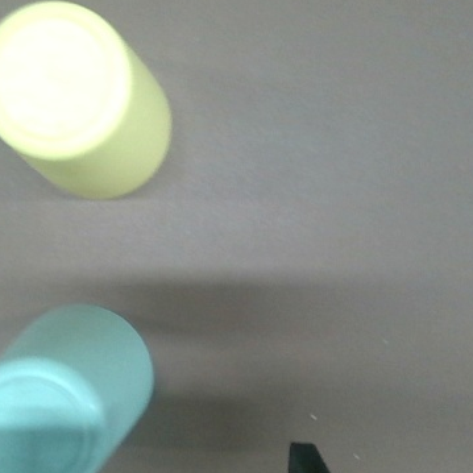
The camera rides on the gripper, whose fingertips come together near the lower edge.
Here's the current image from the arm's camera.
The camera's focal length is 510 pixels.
The separation between the fingertips and the blue cup located at x=63, y=395 measures 4.0 centimetres.
The separation between the fingertips and the yellow cup located at x=70, y=96 measures 12.5 centimetres.
